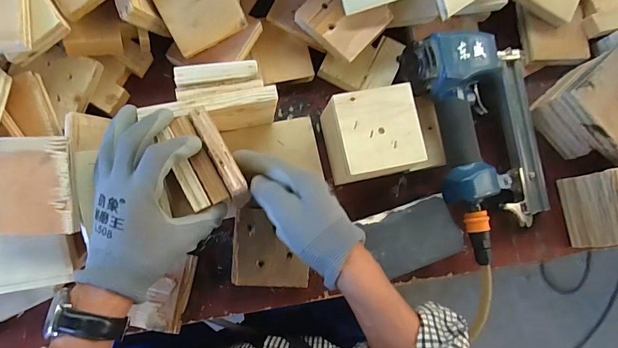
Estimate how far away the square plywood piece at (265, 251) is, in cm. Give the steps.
Endpoints: (249, 204), (249, 287)
Actual size ~ 9.7 cm
Size in pixels = 287 - 204 = 83 px
Focal length ~ 370 px
Distance from the camera = focal length * actual size / size in pixels = 370 * 9.7 / 83 = 43.2 cm
